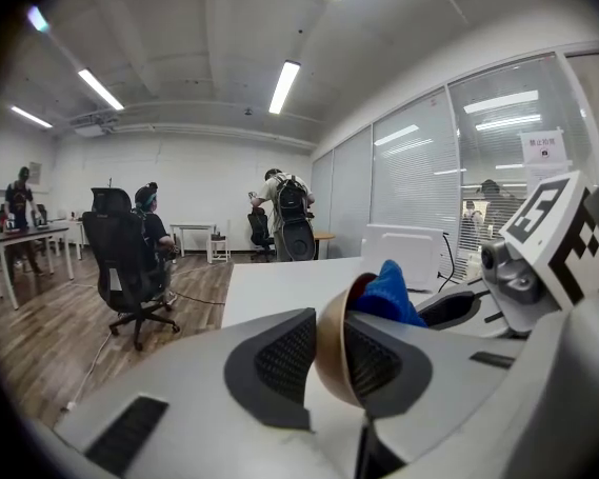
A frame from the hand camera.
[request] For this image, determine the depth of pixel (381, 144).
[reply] ~167.3 centimeters.
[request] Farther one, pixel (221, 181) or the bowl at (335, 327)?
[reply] Pixel (221, 181).
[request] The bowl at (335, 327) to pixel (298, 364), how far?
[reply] ~3.2 centimeters.
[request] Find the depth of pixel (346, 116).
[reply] ~231.7 centimeters.
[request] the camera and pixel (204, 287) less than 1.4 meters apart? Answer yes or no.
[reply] No.
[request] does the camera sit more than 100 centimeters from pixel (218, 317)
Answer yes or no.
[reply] Yes.
